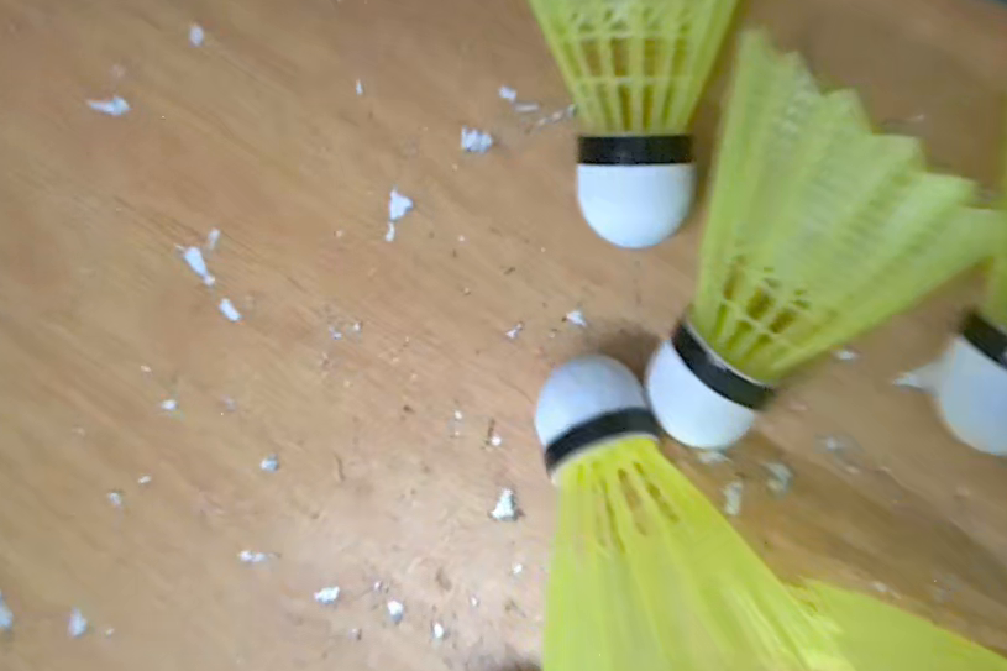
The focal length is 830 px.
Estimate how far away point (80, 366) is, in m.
0.226
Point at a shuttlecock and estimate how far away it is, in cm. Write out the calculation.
Position in the image: (842, 232)
Endpoints: (657, 417), (875, 132)
Span in pixels = sqrt((875 - 657)^2 + (417 - 132)^2) = 359 px
Real span: about 7.1 cm
Distance from the camera = focal length * real span / span in pixels = 830 * 7.1 / 359 = 16.4 cm
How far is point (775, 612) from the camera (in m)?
0.171
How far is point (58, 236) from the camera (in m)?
0.227
